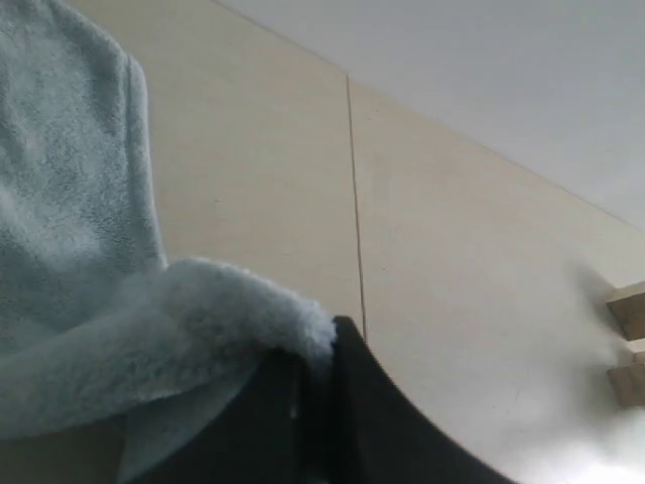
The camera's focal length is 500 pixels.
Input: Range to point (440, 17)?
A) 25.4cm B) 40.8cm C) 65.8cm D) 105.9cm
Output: C
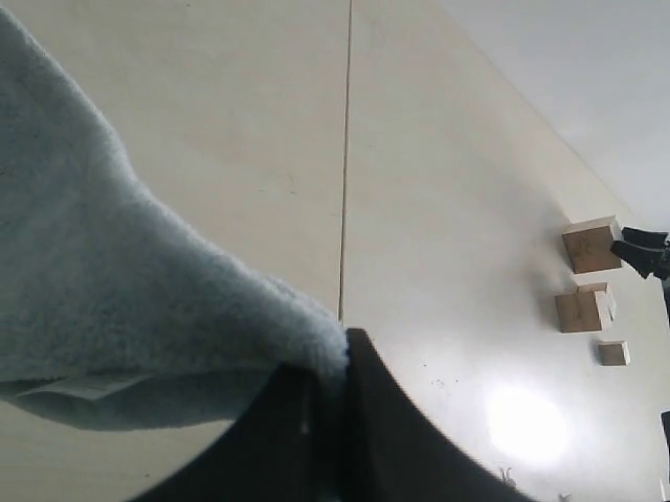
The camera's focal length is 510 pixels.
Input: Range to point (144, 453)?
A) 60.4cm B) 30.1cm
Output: B
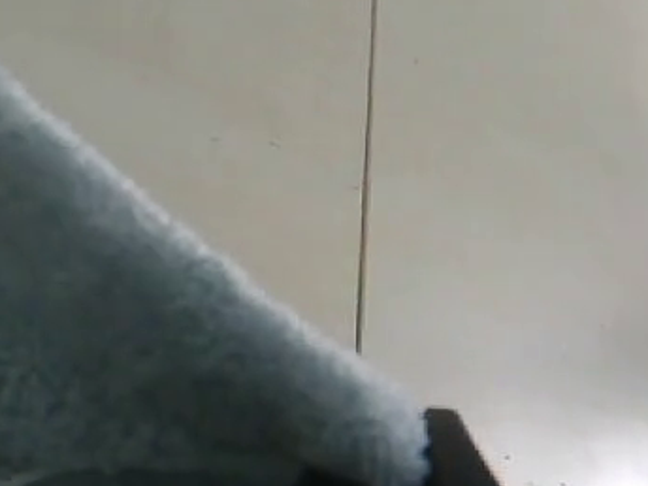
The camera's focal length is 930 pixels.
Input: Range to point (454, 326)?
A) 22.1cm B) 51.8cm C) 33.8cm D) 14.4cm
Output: B
